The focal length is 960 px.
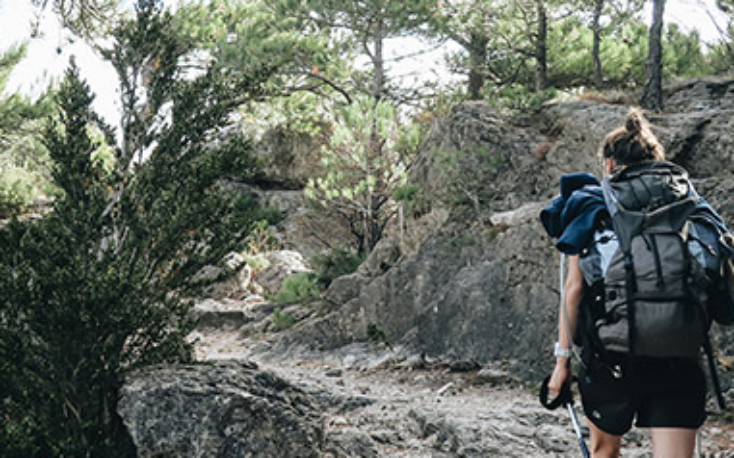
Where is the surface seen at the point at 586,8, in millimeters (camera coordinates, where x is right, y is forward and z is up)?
(3732, 17669, 3814)

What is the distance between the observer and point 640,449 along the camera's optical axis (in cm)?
755

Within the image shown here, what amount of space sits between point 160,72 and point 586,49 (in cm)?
1317

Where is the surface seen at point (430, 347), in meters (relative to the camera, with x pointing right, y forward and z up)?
(0.68, 10.84, -1.32)

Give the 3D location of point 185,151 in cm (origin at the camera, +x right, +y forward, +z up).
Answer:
(-127, 667, 55)

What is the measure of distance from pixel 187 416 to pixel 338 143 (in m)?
10.8

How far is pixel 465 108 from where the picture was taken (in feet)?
43.0

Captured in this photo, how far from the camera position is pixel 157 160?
650cm

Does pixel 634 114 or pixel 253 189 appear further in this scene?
pixel 253 189

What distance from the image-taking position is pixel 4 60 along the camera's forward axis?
41.1ft

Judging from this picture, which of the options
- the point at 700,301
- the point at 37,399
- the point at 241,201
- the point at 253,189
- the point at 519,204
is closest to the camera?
the point at 700,301

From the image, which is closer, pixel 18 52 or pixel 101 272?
pixel 101 272

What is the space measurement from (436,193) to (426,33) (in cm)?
1062

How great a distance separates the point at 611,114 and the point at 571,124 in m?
0.58

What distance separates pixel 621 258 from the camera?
12.5ft

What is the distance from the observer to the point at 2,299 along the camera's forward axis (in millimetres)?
5882

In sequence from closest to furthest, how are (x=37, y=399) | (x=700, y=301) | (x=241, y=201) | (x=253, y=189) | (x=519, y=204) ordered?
(x=700, y=301) < (x=37, y=399) < (x=241, y=201) < (x=519, y=204) < (x=253, y=189)

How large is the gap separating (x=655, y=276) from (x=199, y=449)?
2.91m

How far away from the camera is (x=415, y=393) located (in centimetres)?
960

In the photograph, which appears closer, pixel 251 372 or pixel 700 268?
pixel 700 268

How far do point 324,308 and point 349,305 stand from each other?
2.46 feet

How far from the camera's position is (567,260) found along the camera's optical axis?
4.09m

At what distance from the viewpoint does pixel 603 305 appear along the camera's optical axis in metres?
3.87
